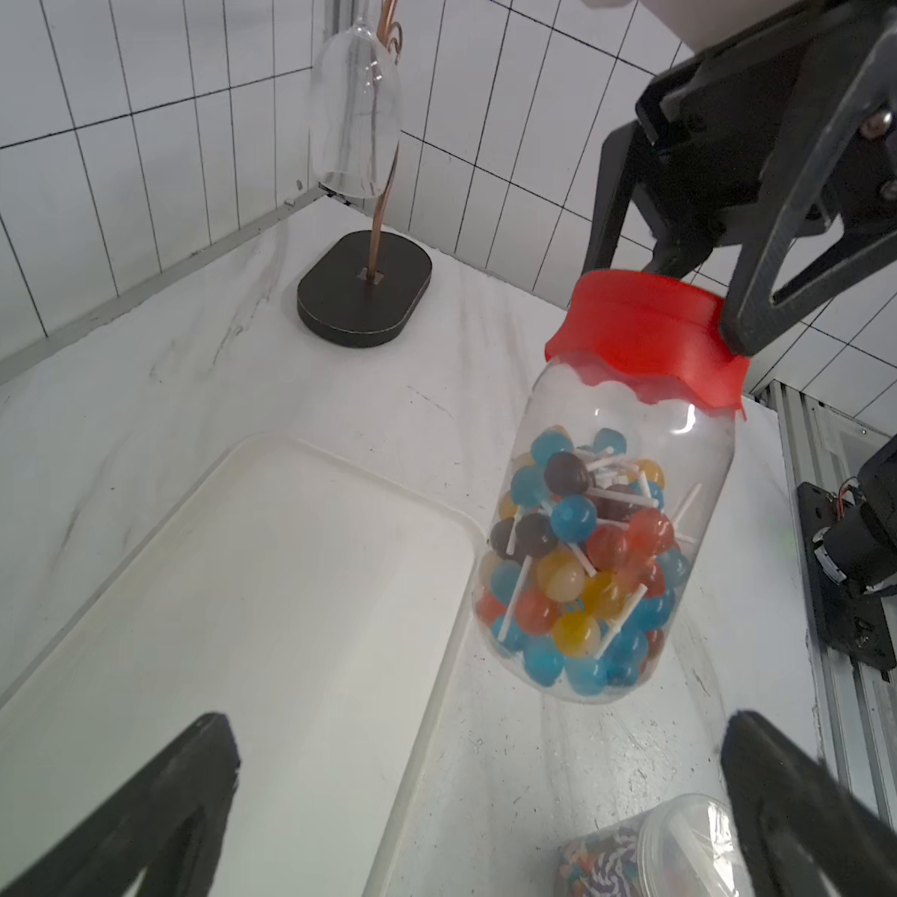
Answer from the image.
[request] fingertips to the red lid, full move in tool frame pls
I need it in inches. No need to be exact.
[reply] 2 to the right, 2 up and 4 forward
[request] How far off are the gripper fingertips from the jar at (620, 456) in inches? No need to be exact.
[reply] 4
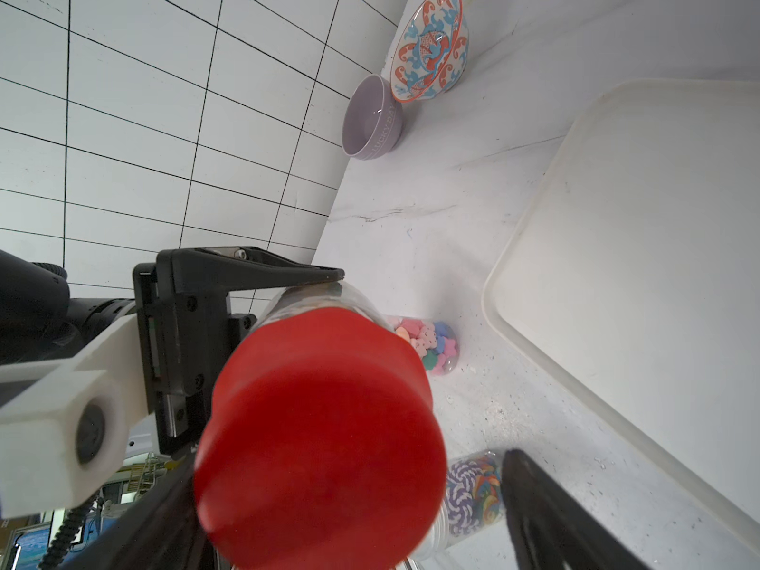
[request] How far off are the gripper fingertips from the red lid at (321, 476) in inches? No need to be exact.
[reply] 1
